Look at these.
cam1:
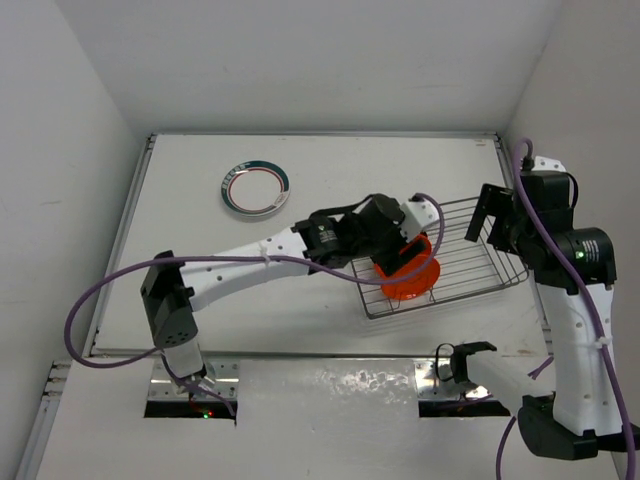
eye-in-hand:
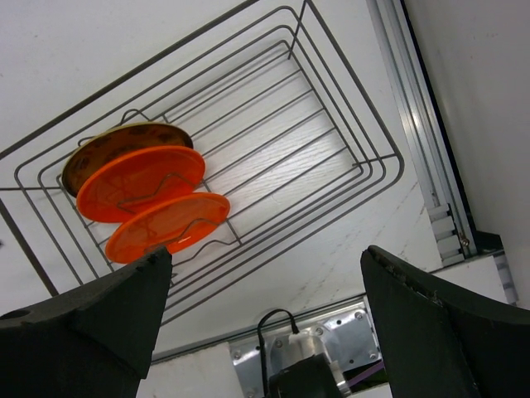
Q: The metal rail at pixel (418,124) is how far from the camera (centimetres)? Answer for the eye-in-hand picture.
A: 46.9 centimetres
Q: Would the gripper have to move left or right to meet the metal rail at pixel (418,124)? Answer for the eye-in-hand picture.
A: right
